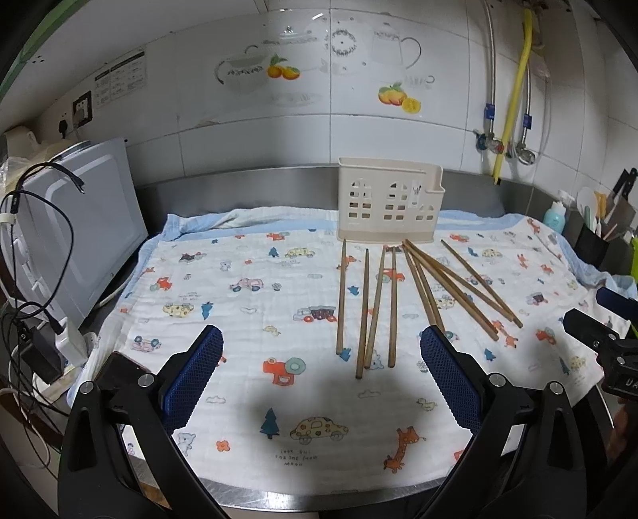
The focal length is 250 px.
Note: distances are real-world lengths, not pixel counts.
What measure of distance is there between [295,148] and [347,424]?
48.5 centimetres

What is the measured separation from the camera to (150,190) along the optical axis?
0.455 m

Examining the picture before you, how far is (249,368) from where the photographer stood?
23.8 cm

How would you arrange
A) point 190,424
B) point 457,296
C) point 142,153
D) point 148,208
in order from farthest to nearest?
point 148,208
point 142,153
point 457,296
point 190,424

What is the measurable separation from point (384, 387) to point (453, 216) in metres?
0.480

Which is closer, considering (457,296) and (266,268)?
(457,296)

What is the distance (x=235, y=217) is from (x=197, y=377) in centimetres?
45.7

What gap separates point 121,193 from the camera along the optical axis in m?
0.355

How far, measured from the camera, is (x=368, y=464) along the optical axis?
153 mm

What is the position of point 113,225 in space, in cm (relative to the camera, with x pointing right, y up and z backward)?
(-39.5, 6.1, -33.9)

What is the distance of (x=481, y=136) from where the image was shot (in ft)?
1.505

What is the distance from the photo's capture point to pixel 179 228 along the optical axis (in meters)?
0.476

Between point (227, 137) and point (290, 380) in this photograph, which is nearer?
point (290, 380)

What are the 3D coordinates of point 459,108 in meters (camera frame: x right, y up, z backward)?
(0.326, 0.351, -0.431)

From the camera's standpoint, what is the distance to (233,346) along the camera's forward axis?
26.0cm

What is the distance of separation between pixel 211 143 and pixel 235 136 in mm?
57

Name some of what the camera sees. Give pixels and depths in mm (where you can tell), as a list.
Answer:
- cartoon-print cloth (247, 304): 318 mm
- white microwave (76, 224)
- cream plastic utensil holder (389, 206): 405 mm

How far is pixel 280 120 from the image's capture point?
1.443 feet
